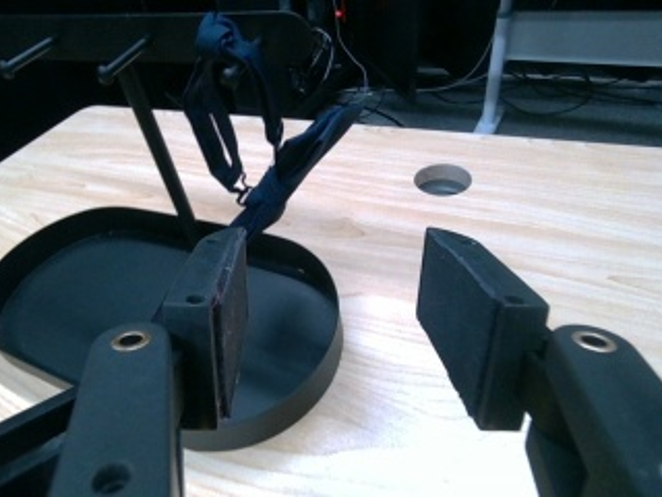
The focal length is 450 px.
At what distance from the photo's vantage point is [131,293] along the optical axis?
13.65 inches

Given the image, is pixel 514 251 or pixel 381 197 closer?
pixel 514 251

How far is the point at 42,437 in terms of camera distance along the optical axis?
0.205 feet

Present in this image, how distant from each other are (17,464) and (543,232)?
0.357 metres

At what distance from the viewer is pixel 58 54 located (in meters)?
0.255

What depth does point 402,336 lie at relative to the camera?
0.295m

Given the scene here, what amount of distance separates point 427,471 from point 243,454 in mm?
99

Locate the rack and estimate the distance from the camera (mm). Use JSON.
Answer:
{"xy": [116, 36], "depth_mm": 235}

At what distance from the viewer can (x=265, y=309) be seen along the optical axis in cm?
32.0

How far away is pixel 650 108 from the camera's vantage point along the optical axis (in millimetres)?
1616

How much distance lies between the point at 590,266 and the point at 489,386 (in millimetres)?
284

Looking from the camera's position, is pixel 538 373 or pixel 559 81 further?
pixel 559 81

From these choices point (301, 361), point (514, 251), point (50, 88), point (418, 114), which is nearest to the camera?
point (301, 361)

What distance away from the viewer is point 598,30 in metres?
1.346

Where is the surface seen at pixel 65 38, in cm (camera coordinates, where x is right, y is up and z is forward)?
(-15.3, 12.1, 24.6)

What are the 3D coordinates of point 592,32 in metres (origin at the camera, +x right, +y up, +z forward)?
(0.753, 0.625, 1.354)

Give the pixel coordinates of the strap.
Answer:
(267,177)

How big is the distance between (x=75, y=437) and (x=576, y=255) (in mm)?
346

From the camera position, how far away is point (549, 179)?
0.397 metres

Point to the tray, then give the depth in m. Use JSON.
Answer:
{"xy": [116, 297], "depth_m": 0.346}
